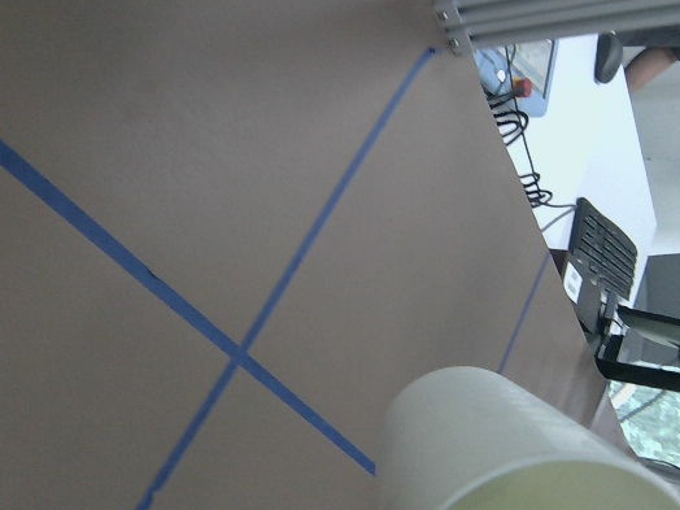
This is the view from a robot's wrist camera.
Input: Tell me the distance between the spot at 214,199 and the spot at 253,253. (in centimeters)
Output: 5.2
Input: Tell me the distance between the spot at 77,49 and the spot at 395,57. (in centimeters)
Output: 29.3
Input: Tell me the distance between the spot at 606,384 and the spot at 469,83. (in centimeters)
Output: 75.1
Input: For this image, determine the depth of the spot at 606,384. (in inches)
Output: 44.7
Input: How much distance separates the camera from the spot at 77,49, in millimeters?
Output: 322
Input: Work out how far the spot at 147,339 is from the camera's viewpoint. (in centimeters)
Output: 37.2
